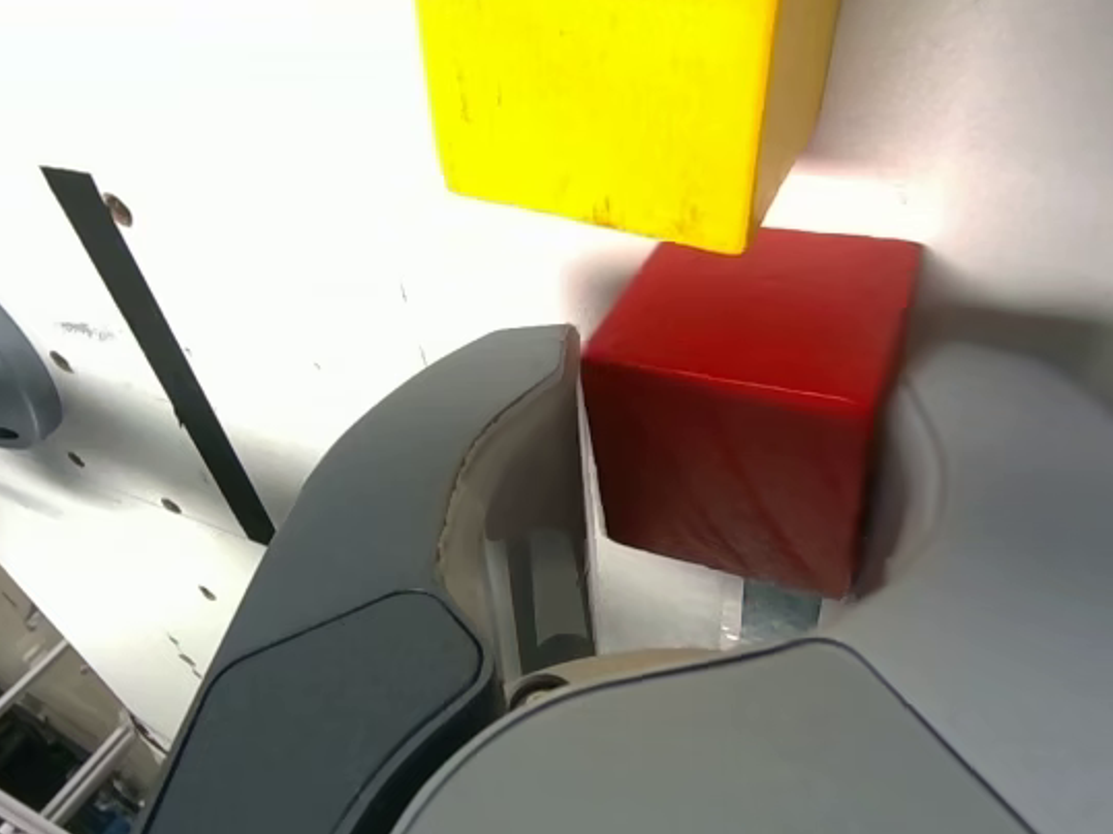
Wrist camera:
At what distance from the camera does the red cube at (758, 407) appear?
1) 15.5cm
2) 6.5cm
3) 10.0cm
3
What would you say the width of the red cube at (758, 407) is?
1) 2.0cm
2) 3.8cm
2
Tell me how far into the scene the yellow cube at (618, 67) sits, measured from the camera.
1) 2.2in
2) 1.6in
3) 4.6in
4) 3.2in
4
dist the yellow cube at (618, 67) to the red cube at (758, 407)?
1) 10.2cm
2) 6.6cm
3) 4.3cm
3
